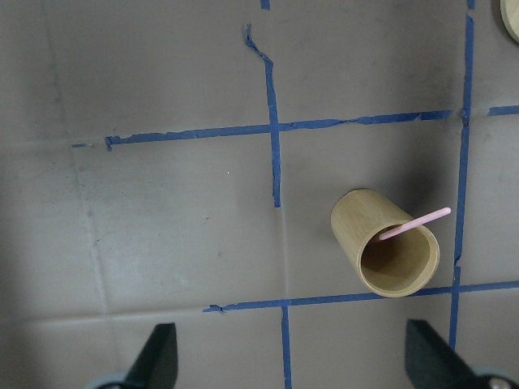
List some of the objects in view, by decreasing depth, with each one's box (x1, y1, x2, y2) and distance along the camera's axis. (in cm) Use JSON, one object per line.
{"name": "wooden cup", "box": [331, 189, 440, 297], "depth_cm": 41.6}
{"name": "pink stick", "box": [379, 207, 451, 241], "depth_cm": 36.2}

